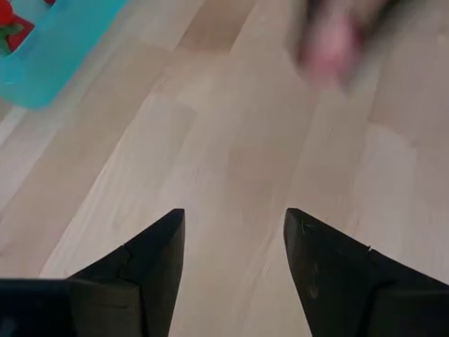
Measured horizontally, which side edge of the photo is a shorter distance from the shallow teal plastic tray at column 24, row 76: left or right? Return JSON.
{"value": "left"}

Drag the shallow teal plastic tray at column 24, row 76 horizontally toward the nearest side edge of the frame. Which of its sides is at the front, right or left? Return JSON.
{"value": "left"}

